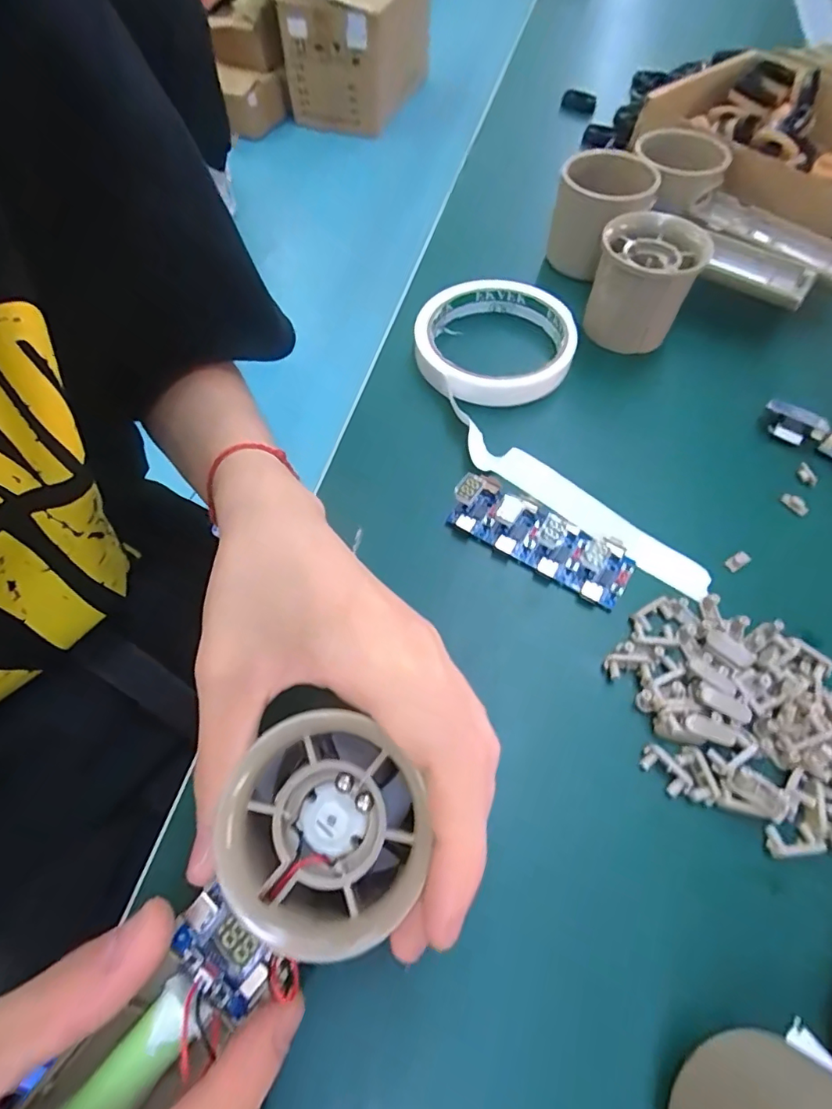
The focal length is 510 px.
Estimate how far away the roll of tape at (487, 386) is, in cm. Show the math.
Edge pixels: (413, 339), (578, 339)
Physical span ≈ 9.7 cm
Span in the image = 578 - 413 = 165 px
Distance from the camera = focal length * physical span / span in the image = 510 * 9.7 / 165 = 30.0 cm
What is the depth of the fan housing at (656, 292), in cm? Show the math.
Edge pixels: (663, 213), (631, 355)
Physical span ≈ 8.3 cm
Span in the image = sqrt((663 - 631)^2 + (355 - 213)^2) = 146 px
Distance from the camera = focal length * physical span / span in the image = 510 * 8.3 / 146 = 29.0 cm
